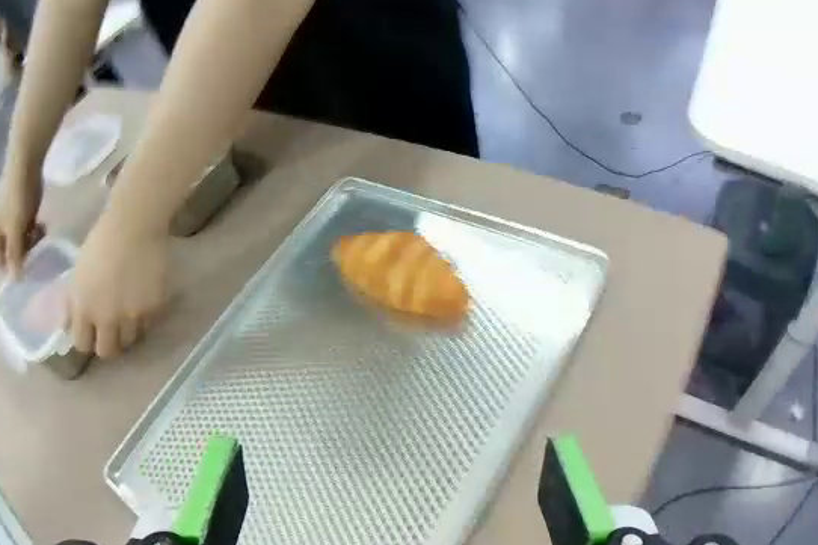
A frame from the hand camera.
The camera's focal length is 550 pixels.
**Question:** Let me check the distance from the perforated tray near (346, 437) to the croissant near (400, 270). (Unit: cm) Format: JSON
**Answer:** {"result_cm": 14.4}

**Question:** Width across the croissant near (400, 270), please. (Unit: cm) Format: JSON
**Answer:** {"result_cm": 6.9}

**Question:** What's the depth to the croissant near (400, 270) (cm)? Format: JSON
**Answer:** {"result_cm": 45.6}

